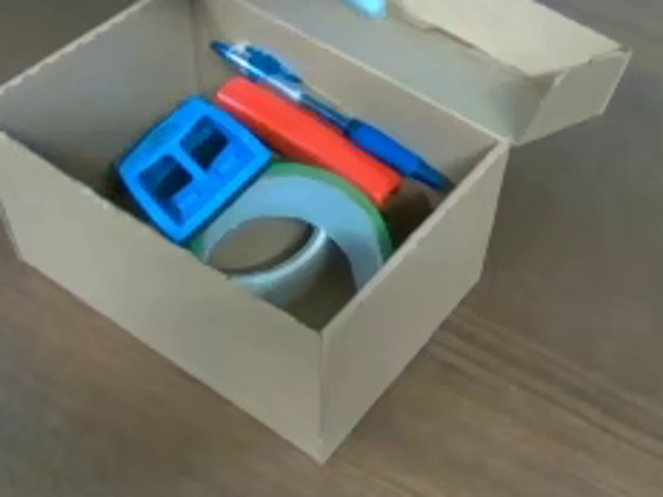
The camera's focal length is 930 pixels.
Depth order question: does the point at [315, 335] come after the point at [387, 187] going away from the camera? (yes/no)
no
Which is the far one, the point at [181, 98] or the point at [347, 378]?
the point at [181, 98]
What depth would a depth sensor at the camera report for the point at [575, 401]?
43.9 centimetres
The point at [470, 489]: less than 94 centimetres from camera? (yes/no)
yes
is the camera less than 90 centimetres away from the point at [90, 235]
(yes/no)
yes
